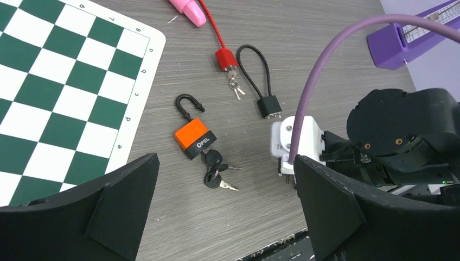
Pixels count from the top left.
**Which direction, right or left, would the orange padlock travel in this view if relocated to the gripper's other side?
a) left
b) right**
b) right

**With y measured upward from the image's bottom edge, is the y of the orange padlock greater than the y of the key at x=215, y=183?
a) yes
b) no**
a) yes

